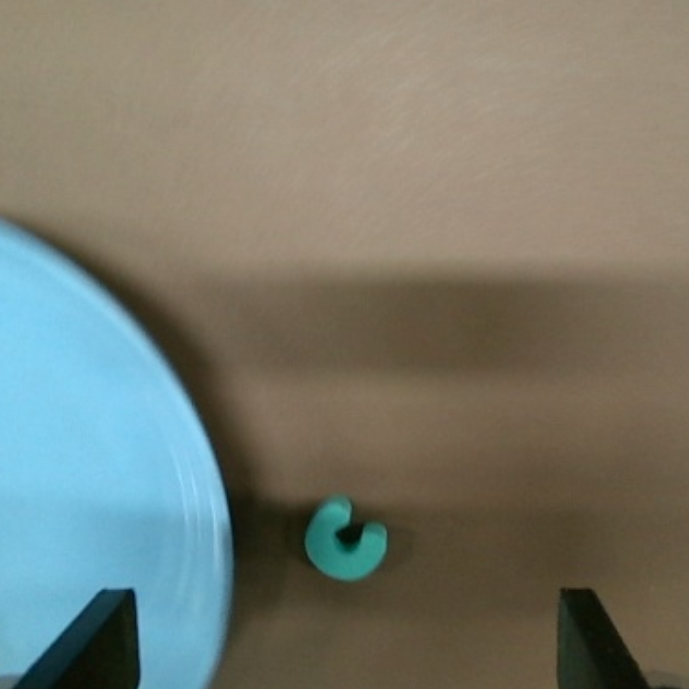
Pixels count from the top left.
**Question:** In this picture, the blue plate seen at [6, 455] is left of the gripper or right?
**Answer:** left

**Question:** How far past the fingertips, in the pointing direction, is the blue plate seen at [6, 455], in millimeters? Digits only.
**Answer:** 60

